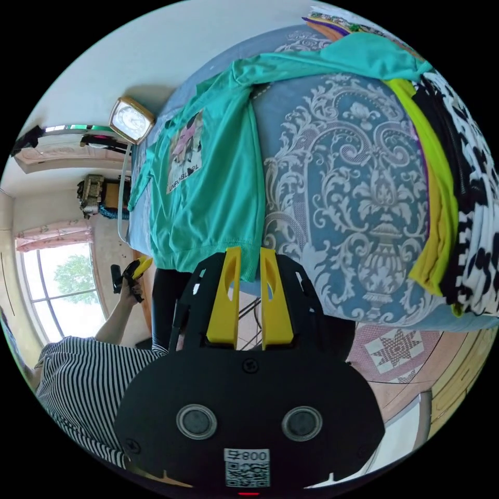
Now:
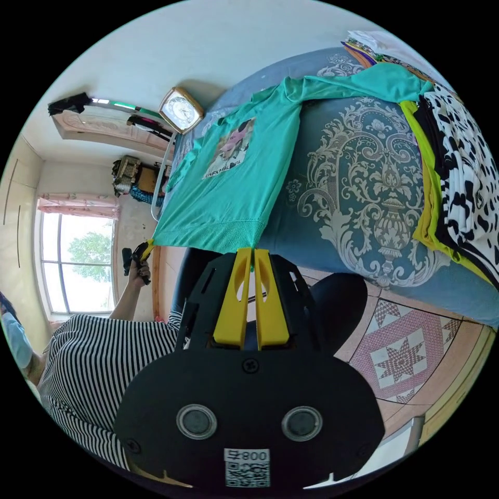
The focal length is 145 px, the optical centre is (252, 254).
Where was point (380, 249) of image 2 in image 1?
[365, 295]
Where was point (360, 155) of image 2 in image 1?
[338, 158]
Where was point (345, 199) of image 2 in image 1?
[319, 228]
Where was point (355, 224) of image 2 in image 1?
[333, 263]
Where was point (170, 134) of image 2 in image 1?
[125, 146]
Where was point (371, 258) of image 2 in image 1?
[354, 305]
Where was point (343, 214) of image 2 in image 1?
[317, 250]
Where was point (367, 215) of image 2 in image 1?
[350, 250]
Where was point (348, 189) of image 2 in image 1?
[322, 213]
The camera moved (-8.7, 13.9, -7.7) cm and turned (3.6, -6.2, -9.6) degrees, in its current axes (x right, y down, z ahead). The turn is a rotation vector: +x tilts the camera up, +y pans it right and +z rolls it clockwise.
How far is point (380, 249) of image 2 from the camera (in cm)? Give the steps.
In image 1: (365, 295)
Lens distortion: too large to triangulate
Depth ~ 27.0 cm
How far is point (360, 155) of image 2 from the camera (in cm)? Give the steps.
In image 1: (338, 158)
Lens distortion: too large to triangulate
Depth ~ 29.6 cm
